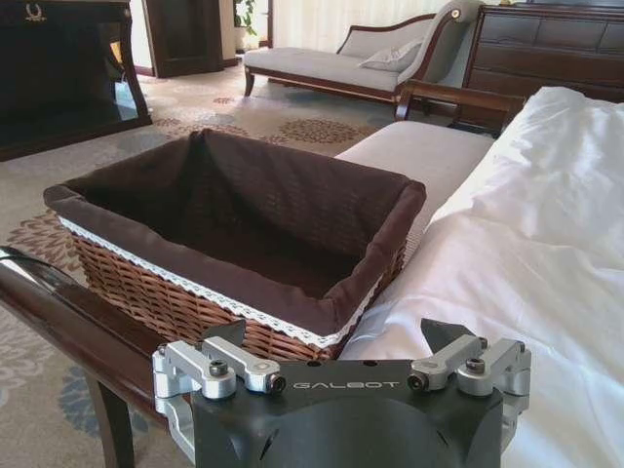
In camera coordinates, the surface at column 465, row 158 has a depth of 1.3 m.
The additional distance from the camera to the surface at column 214, row 230, beyond the basket @ column 235, row 303, is 0.3 m.
Seen from the camera, the surface at column 551, row 65 lies at a depth of 2.5 m.
Along the optical axis, the surface at column 45, row 220 is offset behind the surface at column 34, row 277 by 1.1 m.
Measured from the camera, the surface at column 551, row 50 is 2.4 m away.
From the lens, the surface at column 114, row 26 is about 2.4 m away.
